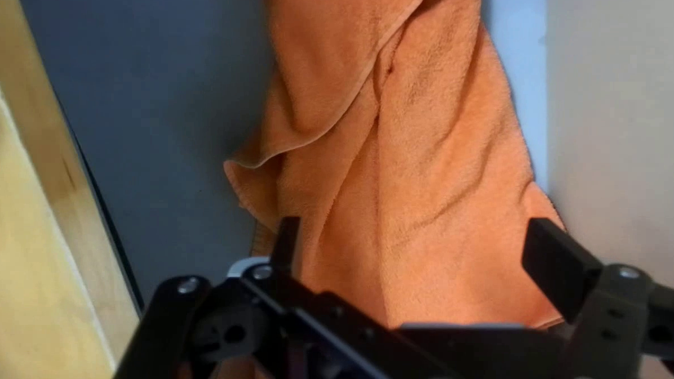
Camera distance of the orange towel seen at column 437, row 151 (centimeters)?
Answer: 33.9
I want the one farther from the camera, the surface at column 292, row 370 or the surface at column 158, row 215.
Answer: surface at column 158, row 215
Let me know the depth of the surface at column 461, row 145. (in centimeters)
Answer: 33.7
